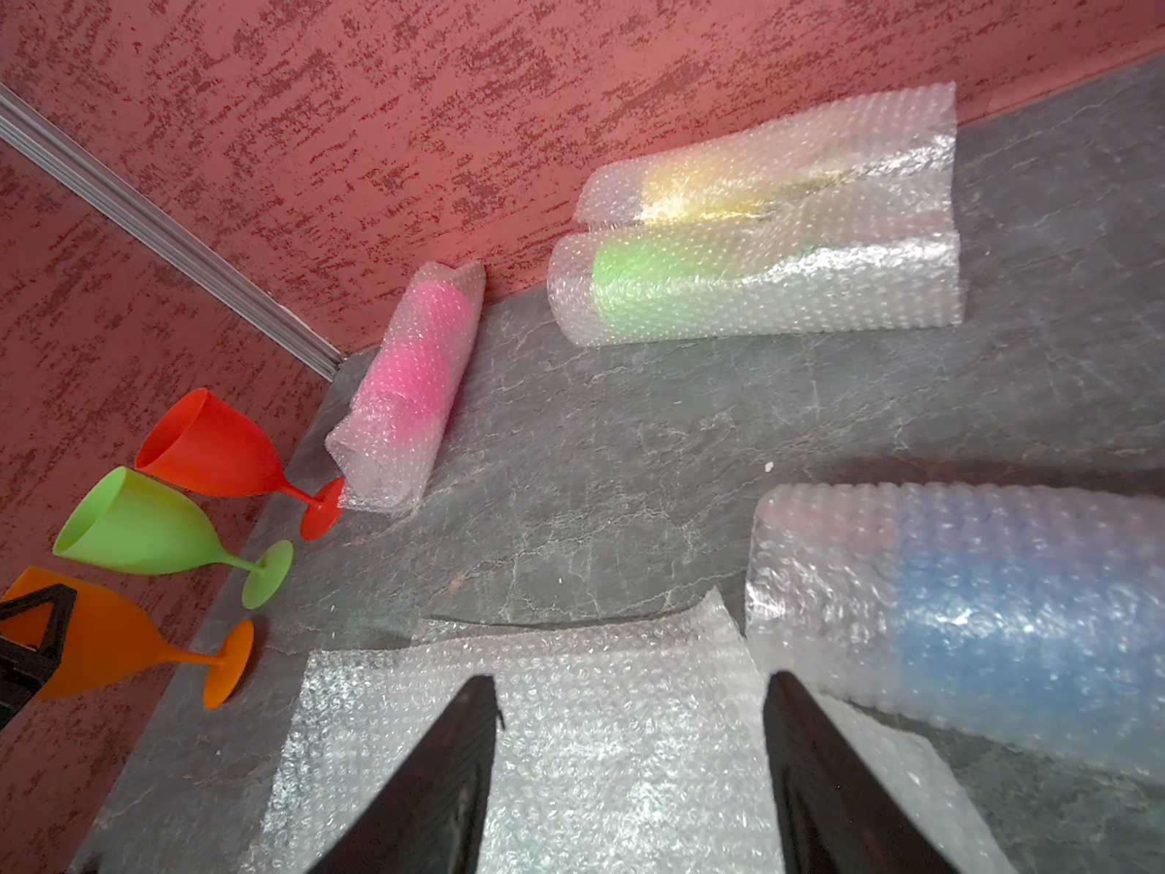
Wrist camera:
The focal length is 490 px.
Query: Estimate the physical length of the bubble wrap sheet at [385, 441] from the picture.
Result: That's around 283mm.
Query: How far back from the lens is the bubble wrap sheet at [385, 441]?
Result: That's 451mm.
